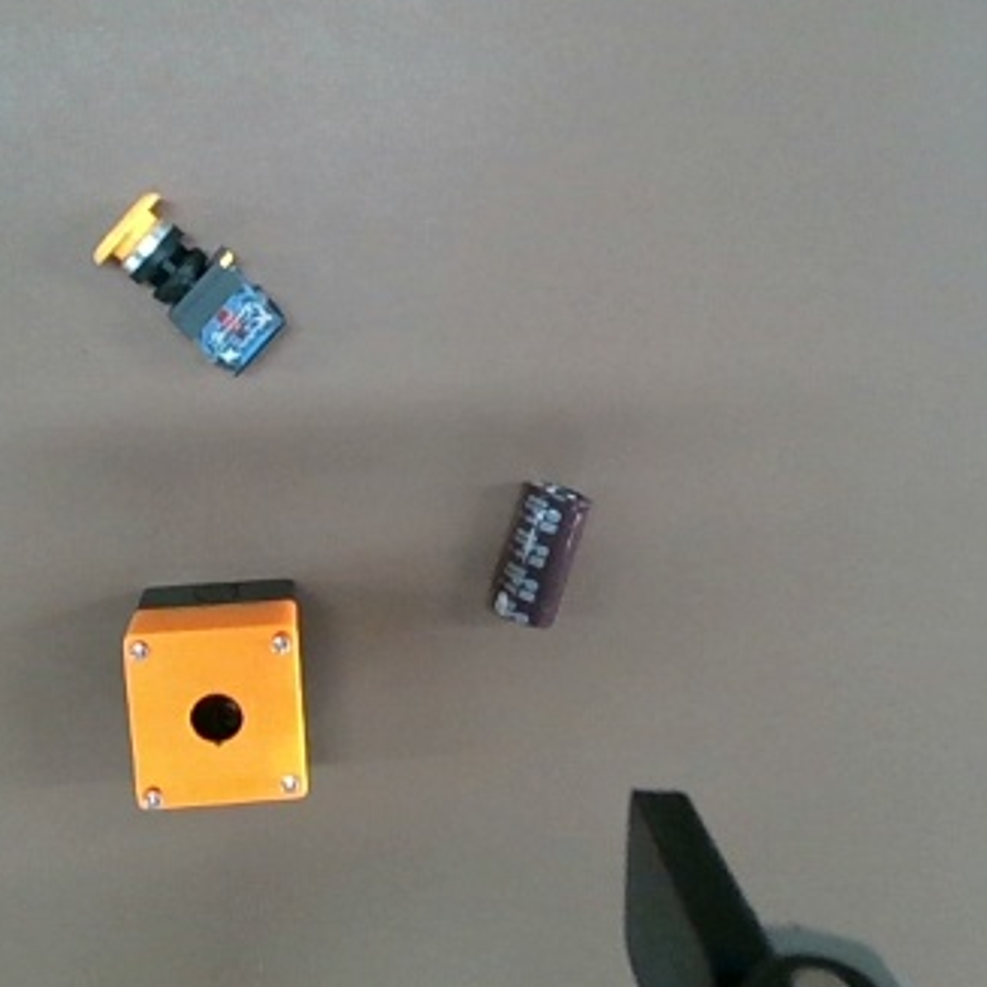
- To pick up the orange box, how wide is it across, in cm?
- Roughly 7.1 cm.
